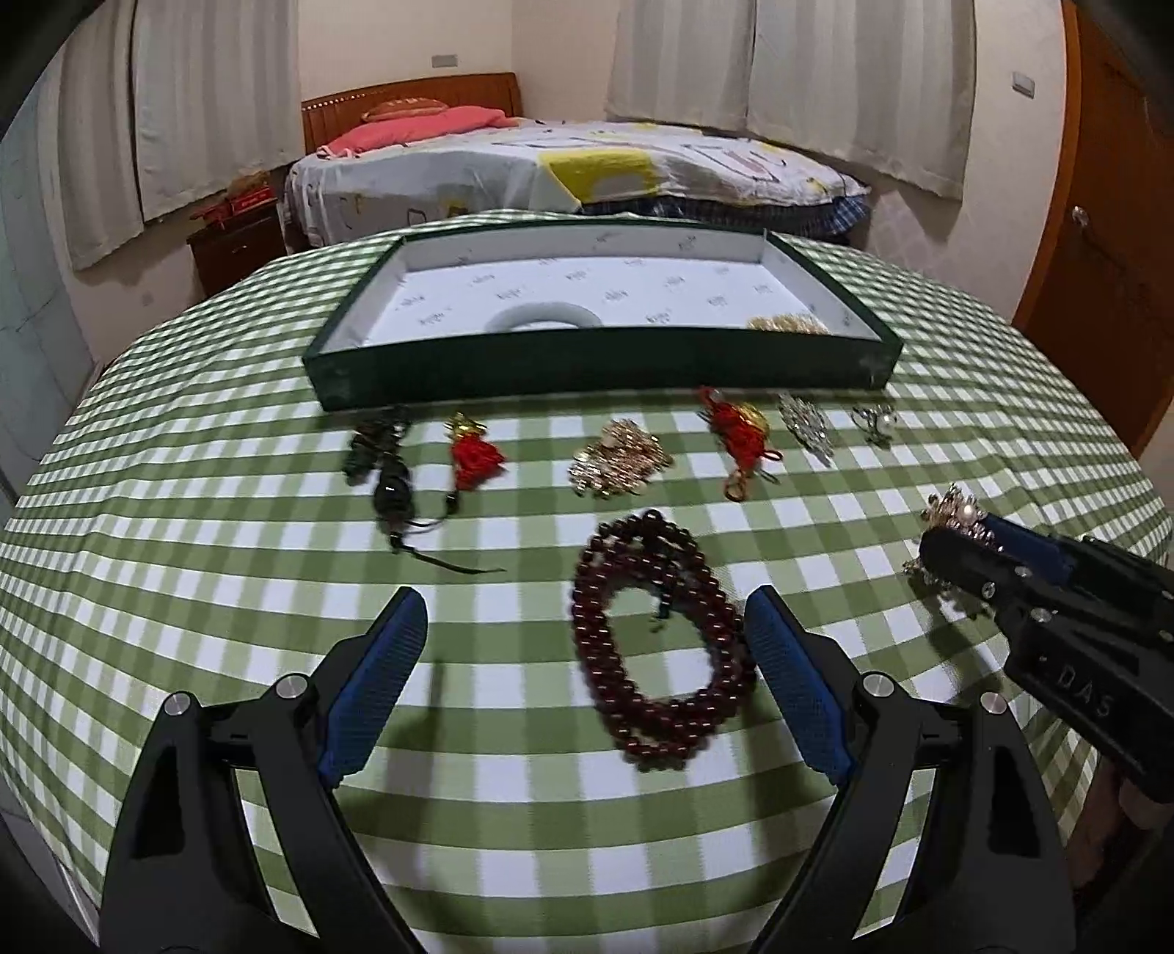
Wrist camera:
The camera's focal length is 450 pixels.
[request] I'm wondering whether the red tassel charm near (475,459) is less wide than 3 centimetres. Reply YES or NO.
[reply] YES
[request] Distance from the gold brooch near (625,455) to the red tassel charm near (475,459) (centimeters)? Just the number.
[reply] 6.1
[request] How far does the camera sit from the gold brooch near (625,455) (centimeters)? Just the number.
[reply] 18.3
